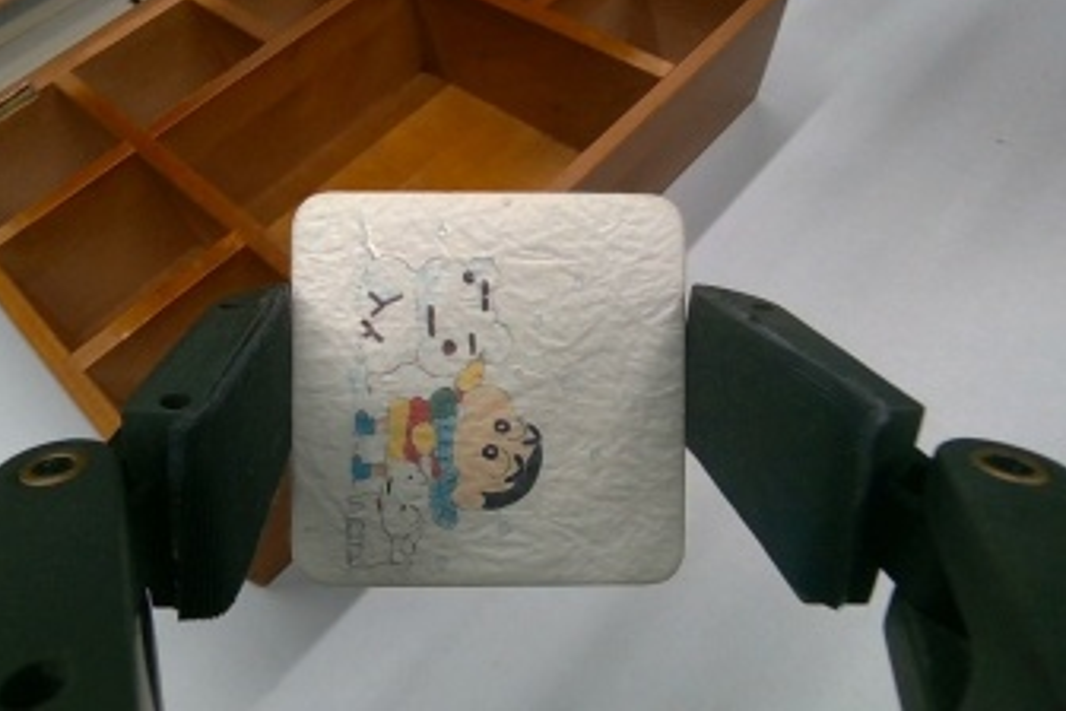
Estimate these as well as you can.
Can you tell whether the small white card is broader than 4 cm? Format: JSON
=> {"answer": true}
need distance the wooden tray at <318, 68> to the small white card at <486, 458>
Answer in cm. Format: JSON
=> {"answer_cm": 21.6}
